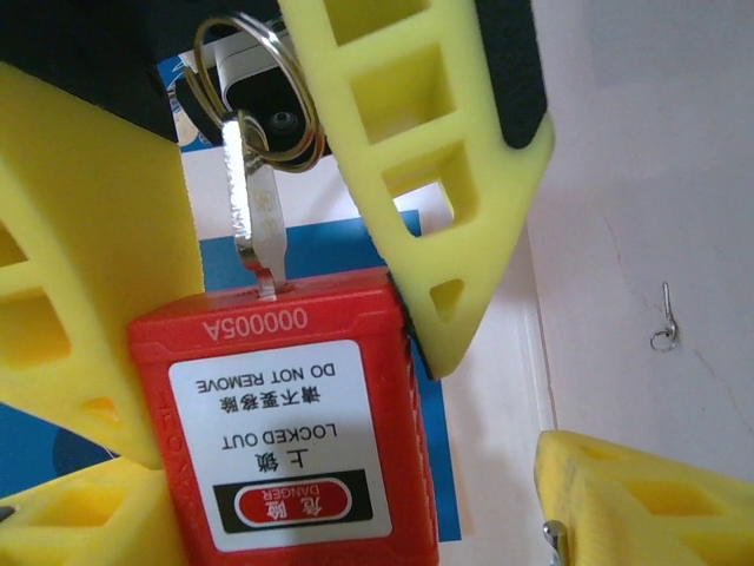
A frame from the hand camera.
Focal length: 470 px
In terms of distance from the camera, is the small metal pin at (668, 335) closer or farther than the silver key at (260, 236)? Farther
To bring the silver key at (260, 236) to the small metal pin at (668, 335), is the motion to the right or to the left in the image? Right
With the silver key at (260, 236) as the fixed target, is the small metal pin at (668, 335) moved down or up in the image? Up
